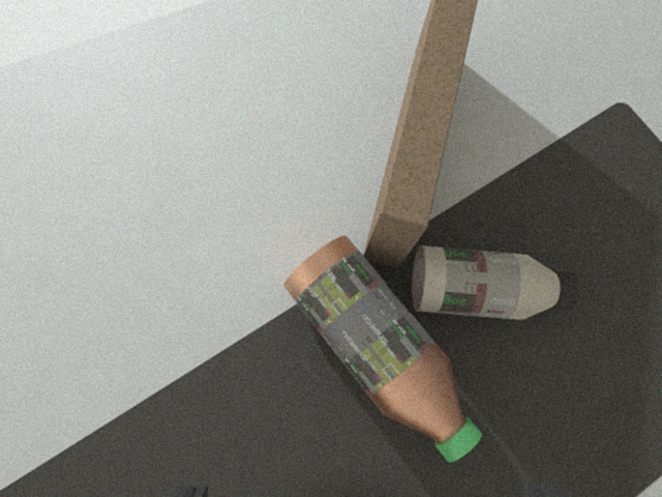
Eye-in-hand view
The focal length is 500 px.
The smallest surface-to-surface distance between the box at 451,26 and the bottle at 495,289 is 1.0 centimetres.
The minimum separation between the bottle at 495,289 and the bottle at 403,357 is 0.8 centimetres.
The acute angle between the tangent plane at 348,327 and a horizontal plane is 31 deg.
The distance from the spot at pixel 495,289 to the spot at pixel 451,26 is 18.5 centimetres.
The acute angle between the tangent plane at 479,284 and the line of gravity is 75 deg.
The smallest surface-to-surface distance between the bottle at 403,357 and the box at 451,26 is 0.6 centimetres.
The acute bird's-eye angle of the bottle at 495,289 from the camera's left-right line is 4 deg.
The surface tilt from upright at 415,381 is 84 deg.
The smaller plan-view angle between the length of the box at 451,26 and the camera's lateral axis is 75 deg.
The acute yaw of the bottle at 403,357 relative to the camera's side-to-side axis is 52 deg.
